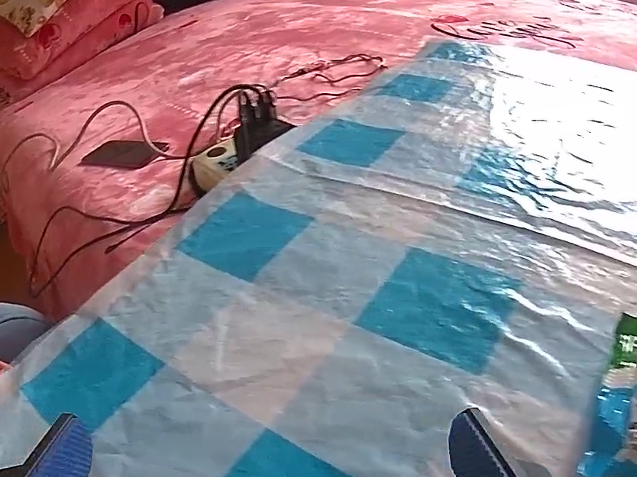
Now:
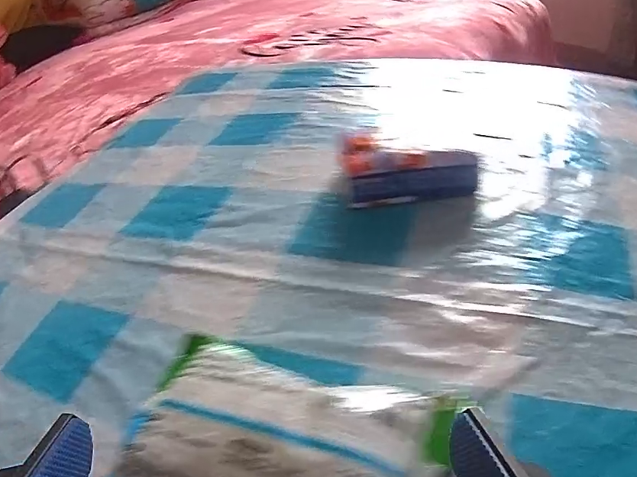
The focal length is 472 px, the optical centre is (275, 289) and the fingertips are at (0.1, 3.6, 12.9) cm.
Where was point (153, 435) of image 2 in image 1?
out of view
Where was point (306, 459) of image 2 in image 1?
out of view
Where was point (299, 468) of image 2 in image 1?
out of view
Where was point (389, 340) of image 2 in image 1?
out of view
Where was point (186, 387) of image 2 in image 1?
out of view
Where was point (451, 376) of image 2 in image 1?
out of view
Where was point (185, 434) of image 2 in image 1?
out of view
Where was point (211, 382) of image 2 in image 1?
out of view
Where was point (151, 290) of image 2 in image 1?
[530, 257]
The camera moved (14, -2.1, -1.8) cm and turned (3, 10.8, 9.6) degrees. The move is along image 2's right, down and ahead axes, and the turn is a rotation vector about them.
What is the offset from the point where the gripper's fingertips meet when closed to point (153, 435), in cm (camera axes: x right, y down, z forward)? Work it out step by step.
Match in image 1: out of view, so can't triangulate
Estimated depth ≈ 14.0 cm
Right of the camera ≈ -3.9 cm
Down from the camera ≈ 4.6 cm
From the fingertips = (right, down, depth) - fingertips = (-3.9, 4.6, 14.0) - (0.1, 3.6, 12.9) = (-4.0, 1.0, 1.1) cm
Between the fingers? maybe
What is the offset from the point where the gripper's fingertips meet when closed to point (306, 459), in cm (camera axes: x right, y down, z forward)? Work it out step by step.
Match in image 1: out of view, so can't triangulate
Estimated depth ≈ 11.9 cm
Right of the camera ≈ 0.8 cm
Down from the camera ≈ 4.5 cm
From the fingertips = (right, down, depth) - fingertips = (0.8, 4.5, 11.9) - (0.1, 3.6, 12.9) = (0.7, 0.9, -1.0) cm
Between the fingers? yes
